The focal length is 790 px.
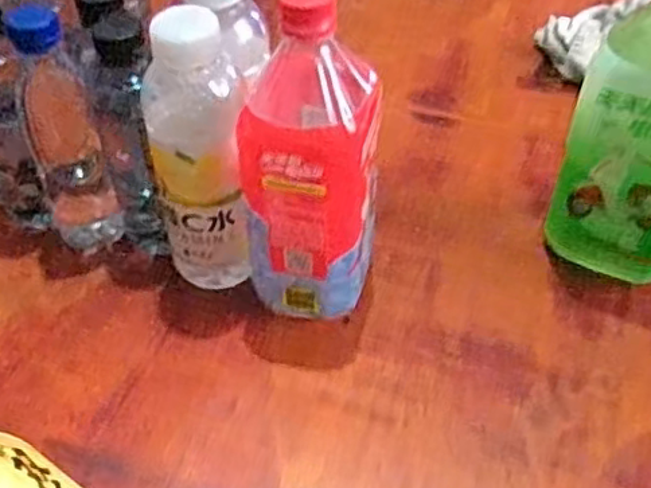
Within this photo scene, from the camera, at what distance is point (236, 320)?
0.548 metres

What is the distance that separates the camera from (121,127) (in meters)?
0.548

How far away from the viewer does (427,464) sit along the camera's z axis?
1.536 ft

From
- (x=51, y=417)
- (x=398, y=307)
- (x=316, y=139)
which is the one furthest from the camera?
(x=398, y=307)

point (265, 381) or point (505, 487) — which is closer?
point (505, 487)

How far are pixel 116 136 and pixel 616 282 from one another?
365 mm

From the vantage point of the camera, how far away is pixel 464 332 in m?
0.538

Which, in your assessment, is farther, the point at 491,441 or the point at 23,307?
the point at 23,307

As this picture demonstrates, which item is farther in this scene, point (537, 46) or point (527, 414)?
point (537, 46)

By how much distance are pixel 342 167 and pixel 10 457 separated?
26.0cm

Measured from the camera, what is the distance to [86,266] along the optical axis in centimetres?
58.6

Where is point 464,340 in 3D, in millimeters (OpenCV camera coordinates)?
(92, 65, 532)

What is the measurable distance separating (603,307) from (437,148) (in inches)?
7.67

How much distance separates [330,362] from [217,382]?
0.076 meters

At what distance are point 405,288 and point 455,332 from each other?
0.050 m

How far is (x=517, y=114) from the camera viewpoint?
0.702 metres

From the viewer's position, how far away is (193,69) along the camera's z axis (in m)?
0.452

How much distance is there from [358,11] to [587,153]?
0.392 m

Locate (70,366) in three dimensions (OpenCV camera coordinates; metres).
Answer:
(-0.170, 0.082, 0.513)

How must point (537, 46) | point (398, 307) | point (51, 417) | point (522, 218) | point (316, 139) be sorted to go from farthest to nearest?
point (537, 46)
point (522, 218)
point (398, 307)
point (51, 417)
point (316, 139)

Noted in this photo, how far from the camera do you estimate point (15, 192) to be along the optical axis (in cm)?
59.0

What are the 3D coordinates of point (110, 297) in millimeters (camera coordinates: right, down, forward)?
(-155, 39, 561)

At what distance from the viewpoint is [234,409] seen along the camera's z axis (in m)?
0.495
